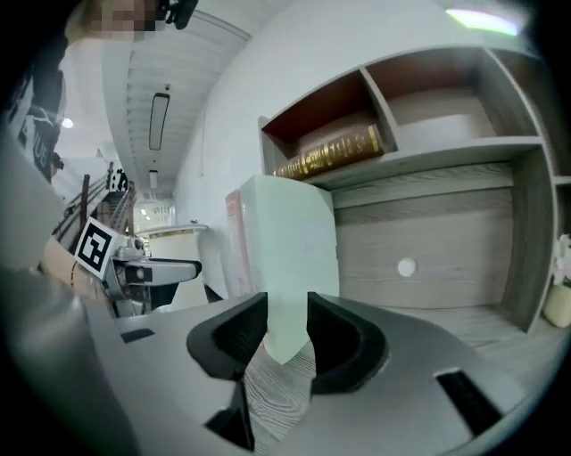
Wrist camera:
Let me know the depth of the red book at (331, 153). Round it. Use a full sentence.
As far as I can tell, the red book at (331, 153) is 20 cm from the camera.
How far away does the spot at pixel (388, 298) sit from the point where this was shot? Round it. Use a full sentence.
Looking through the camera, the spot at pixel (388, 298) is about 29 cm away.
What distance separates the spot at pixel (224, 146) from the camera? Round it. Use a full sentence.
The depth at the spot at pixel (224, 146) is 82 cm.
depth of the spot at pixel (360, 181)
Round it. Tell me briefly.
The depth of the spot at pixel (360, 181) is 28 cm.
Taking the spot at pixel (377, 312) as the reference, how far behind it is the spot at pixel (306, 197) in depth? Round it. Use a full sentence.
The spot at pixel (306, 197) sits deeper in the scene than the spot at pixel (377, 312), by 18 cm.
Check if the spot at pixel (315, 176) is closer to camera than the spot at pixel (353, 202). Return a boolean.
True
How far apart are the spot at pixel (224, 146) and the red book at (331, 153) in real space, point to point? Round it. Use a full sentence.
The distance of the spot at pixel (224, 146) from the red book at (331, 153) is about 93 cm.
